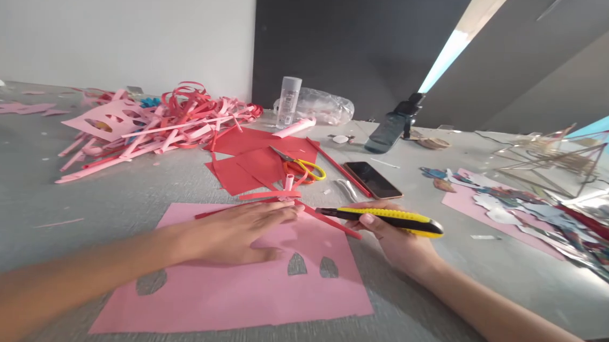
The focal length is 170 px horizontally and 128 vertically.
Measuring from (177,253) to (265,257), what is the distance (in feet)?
0.352

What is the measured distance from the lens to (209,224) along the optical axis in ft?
0.685

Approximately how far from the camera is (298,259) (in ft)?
0.782

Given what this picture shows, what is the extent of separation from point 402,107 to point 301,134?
12.01 inches

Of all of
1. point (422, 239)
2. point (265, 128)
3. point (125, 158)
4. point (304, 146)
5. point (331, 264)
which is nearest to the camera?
point (422, 239)

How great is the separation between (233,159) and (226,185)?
0.361 ft

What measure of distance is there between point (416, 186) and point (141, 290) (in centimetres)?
58.2

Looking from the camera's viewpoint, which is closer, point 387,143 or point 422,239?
point 422,239

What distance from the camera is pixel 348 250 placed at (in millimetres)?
268

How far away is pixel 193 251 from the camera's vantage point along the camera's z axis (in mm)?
177

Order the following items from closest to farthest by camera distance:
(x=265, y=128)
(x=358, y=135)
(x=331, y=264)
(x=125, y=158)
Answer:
(x=331, y=264)
(x=125, y=158)
(x=265, y=128)
(x=358, y=135)

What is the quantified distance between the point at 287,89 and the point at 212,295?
637 millimetres

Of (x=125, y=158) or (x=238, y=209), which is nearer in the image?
(x=238, y=209)

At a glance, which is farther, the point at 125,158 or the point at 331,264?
the point at 125,158

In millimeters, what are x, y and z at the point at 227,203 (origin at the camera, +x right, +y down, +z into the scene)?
(-144, 81, 297)

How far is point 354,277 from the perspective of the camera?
0.235 metres

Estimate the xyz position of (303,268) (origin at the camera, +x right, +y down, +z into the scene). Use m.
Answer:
(-0.001, 0.183, 0.229)

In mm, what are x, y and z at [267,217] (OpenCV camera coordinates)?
(-57, 94, 249)

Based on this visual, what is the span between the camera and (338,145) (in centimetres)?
60.2

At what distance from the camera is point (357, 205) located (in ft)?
0.850

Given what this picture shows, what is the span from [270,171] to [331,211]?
0.617 ft

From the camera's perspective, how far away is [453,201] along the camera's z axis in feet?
1.482

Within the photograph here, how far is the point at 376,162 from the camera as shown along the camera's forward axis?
54.5 centimetres
